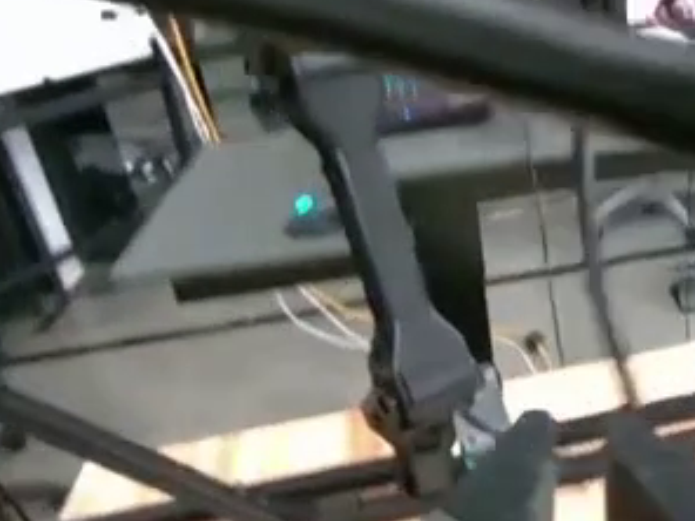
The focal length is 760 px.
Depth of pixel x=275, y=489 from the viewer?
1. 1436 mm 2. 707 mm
2
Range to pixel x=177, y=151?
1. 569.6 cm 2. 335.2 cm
2
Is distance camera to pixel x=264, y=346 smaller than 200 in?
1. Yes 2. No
1
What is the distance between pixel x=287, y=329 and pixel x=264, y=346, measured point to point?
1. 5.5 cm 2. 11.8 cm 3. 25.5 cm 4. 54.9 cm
2
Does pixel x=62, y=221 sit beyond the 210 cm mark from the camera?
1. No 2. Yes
2
